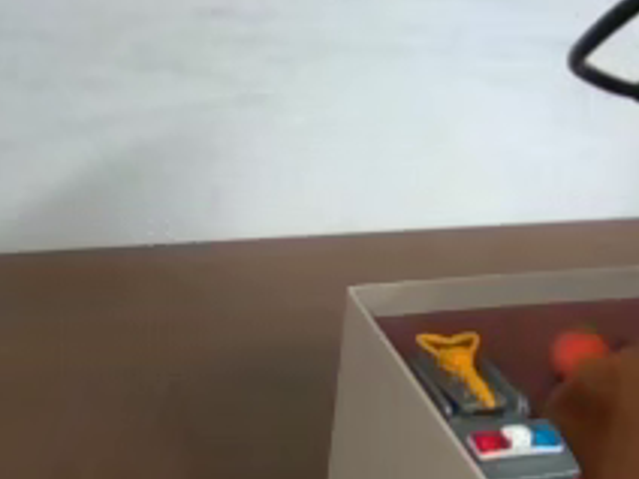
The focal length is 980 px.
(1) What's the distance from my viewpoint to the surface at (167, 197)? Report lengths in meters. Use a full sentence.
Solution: The depth of the surface at (167, 197) is 0.626 metres.
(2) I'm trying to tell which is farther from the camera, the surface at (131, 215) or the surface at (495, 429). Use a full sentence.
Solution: Between the surface at (131, 215) and the surface at (495, 429), the object deeper in the scene is the surface at (131, 215).
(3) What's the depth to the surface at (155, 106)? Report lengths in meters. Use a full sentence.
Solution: Looking through the camera, the surface at (155, 106) is about 0.602 metres away.
